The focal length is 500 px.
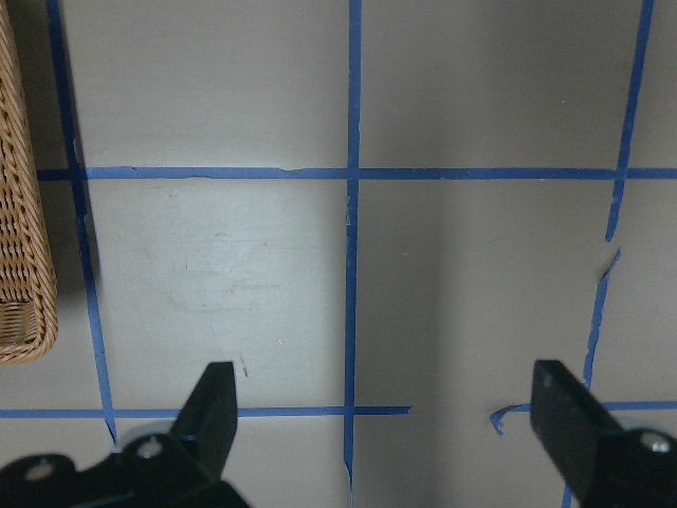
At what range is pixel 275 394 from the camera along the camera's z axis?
488 millimetres

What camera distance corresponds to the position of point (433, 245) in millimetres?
452

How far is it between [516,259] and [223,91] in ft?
0.98

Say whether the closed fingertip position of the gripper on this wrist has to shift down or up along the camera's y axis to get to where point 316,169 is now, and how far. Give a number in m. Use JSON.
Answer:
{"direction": "up", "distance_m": 0.110}

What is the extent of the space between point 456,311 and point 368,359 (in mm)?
96

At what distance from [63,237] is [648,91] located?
0.52 metres

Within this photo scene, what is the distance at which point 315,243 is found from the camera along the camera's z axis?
44.7cm

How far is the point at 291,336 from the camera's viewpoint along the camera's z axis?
0.47 meters

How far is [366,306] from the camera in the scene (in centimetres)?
46.6

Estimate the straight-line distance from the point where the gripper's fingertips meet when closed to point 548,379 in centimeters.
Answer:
5.0

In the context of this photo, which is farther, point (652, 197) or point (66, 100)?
point (652, 197)

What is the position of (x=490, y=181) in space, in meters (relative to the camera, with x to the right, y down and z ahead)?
(0.126, -0.063, 0.437)

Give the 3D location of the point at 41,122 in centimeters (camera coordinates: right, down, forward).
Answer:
(-25.3, -10.8, 40.9)

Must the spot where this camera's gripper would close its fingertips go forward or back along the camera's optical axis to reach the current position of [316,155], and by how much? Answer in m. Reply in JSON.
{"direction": "forward", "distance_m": 0.266}

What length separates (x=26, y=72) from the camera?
0.40 m

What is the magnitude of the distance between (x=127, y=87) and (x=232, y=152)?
0.10m

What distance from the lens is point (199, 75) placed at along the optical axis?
15.91 inches

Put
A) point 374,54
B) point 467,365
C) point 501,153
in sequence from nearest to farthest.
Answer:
point 374,54 → point 501,153 → point 467,365

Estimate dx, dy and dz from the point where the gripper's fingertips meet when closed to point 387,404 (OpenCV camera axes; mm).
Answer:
(29, 114, 336)

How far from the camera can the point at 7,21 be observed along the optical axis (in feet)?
1.13

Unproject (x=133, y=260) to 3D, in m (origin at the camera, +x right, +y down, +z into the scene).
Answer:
(-0.192, 0.008, 0.445)

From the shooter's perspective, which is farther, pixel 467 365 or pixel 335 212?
pixel 467 365

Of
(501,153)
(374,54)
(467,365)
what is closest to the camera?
(374,54)

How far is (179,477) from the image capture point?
0.286ft

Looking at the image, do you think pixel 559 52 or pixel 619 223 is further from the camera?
pixel 619 223

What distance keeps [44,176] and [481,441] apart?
484 millimetres

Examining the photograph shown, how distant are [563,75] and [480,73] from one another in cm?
7.0
